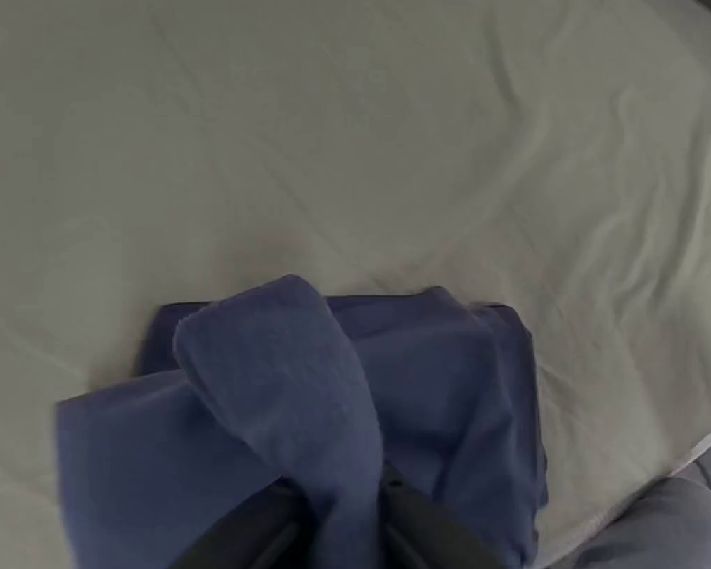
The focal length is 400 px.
1. does the spot at (413,205) sit further than 0.1 m away from the lens
yes
2. If I'm looking through this camera, how far away is the spot at (601,168)? In m, please.
0.291
3. The spot at (104,281) — depth? In m, please.
0.210
4. Between the spot at (130,112) and the spot at (338,540), what's closest to the camera?
spot at (338,540)
5. Tell me if the spot at (648,370) is beyond 0.4 m from the camera.
no
6. Length of the straight line joining the spot at (601,168) and the spot at (413,205)? In m, please.
0.183
7. How far back from the lens is the spot at (613,551)? In m, please.
0.217
